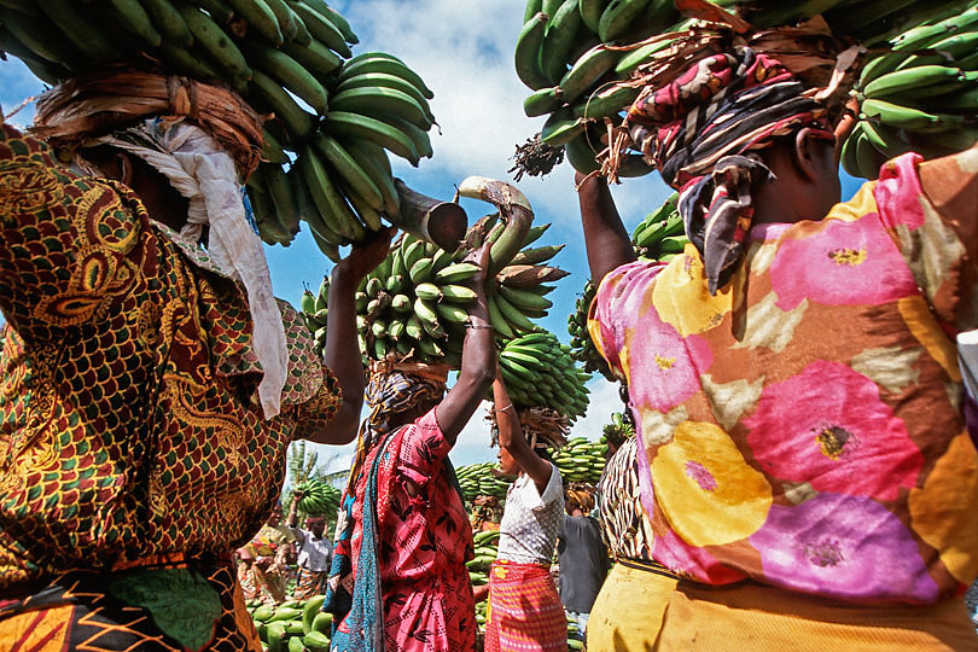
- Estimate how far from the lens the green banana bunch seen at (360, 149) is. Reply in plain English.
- The green banana bunch seen at (360, 149) has a depth from the camera of 1.309 m.
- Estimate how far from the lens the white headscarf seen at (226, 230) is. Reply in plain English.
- The white headscarf seen at (226, 230) has a depth from the camera of 1.013 m.
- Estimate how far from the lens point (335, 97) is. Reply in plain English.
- Point (335, 97) has a depth from the camera of 1.309 m.
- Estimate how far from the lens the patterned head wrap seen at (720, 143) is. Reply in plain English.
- The patterned head wrap seen at (720, 143) has a depth from the camera of 0.938 m.
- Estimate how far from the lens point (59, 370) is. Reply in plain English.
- Point (59, 370) has a depth from the camera of 0.845 m.
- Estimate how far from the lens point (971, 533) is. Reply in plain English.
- Point (971, 533) has a depth from the camera of 0.749 m.
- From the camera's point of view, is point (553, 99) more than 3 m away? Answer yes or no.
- No.
